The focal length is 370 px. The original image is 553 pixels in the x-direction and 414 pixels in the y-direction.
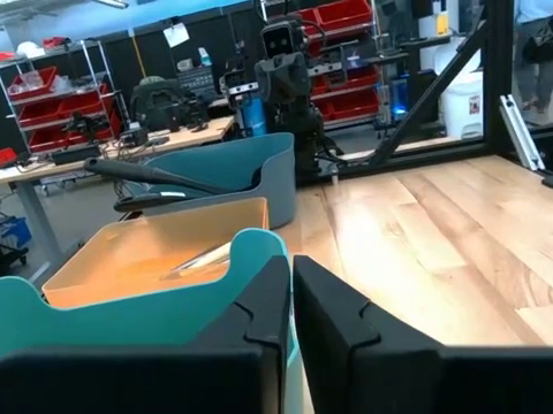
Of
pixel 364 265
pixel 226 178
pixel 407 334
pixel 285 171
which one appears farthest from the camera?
pixel 226 178

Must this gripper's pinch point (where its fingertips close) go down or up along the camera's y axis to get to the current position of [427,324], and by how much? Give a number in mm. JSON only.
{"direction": "down", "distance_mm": 87}

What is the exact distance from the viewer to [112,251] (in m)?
0.539

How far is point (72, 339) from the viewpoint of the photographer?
0.335 m

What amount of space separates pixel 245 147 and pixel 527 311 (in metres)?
0.487

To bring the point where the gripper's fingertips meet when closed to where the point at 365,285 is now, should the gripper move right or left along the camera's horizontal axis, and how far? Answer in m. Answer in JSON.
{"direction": "right", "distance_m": 0.093}

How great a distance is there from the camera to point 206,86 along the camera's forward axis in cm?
388.6

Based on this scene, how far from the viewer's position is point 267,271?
3.66 inches

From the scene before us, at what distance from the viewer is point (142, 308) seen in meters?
0.331

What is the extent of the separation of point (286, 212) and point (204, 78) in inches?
144.20

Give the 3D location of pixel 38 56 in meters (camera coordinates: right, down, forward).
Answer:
(-2.592, -1.638, 3.903)

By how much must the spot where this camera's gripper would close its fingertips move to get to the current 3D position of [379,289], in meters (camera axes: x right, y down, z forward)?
(0.105, 0.068, 0.293)

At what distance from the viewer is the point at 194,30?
414.0cm

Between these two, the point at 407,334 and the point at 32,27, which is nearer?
the point at 407,334

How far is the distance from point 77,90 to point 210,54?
1.474 meters

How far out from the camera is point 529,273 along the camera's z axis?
0.386 metres

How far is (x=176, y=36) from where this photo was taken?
413.4 cm

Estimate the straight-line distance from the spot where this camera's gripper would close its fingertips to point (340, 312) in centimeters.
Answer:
4.0

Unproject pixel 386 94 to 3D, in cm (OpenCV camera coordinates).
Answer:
(106.7, -109.5, 370.0)

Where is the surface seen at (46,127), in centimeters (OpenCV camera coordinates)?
(-245.3, -85.4, 383.1)

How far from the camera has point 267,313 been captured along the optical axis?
0.070 meters

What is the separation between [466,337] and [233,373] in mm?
345

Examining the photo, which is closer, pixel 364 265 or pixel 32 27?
pixel 364 265

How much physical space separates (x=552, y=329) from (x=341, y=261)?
0.214 m

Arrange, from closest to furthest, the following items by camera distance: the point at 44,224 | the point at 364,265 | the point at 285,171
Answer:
the point at 364,265
the point at 285,171
the point at 44,224

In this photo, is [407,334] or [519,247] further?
[519,247]

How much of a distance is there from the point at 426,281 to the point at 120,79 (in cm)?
456.0
